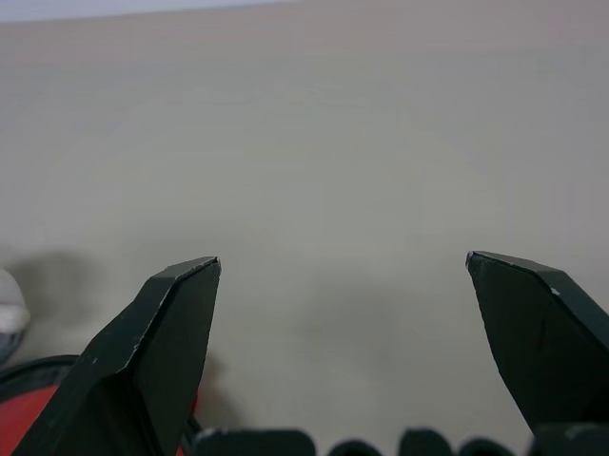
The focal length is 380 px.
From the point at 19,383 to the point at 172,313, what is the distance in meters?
0.154

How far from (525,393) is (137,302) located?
3.11 inches

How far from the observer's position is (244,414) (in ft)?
0.461

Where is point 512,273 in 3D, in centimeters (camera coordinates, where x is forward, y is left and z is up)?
(8.2, -4.7, -1.0)

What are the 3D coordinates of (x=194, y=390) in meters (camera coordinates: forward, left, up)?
(0.079, 0.022, -0.035)

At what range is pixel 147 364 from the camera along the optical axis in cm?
6.0

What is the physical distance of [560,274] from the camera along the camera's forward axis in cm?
7.6

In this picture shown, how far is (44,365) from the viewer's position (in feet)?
0.565

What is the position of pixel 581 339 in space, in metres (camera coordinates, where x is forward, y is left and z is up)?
(0.063, -0.048, -0.019)

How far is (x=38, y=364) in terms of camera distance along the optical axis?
17.3 centimetres

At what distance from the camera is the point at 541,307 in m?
0.072

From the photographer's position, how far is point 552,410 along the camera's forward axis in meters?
0.069

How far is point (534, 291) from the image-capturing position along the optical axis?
74mm

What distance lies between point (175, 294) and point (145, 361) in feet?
0.050

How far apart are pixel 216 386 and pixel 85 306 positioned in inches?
3.98

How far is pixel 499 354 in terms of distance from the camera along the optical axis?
0.281 feet
